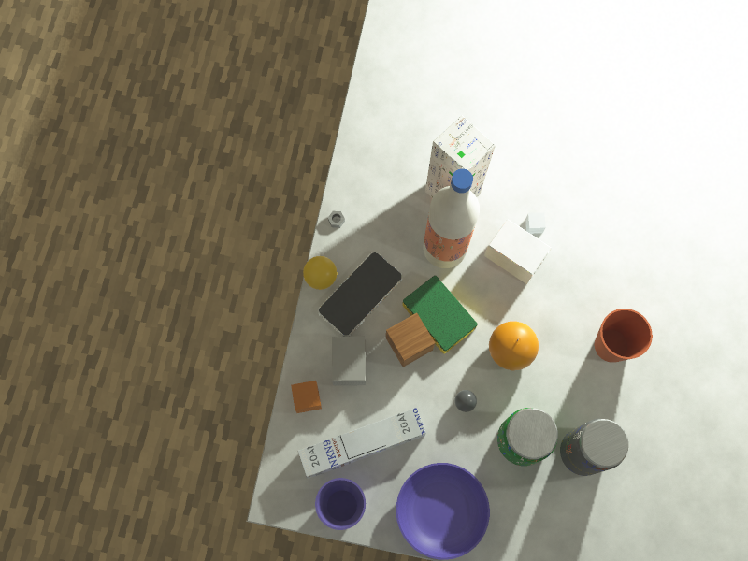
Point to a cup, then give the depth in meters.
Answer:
(623, 336), 1.464 meters

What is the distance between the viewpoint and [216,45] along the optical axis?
2.341 metres

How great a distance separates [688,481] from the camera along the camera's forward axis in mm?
1400

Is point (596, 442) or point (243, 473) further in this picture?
point (243, 473)

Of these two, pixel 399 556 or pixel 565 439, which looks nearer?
pixel 565 439

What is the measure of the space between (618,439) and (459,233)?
385 mm

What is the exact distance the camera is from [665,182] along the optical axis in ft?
5.078

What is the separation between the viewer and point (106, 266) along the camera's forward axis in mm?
2162

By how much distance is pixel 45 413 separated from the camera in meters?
2.059

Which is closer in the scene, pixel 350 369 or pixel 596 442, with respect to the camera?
pixel 596 442

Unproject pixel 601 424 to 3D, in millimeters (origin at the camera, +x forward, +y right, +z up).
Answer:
(1284, 335, -213)

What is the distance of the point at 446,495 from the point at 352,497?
149 millimetres

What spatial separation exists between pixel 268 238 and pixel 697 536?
122.9 centimetres

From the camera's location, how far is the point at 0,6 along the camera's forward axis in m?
2.373

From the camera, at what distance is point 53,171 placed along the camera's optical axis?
223.5cm

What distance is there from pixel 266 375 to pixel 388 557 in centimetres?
50.7

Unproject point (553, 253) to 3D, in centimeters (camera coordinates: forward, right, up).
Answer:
(150.9, 31.0, 4.6)

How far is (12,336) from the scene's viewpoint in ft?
6.928
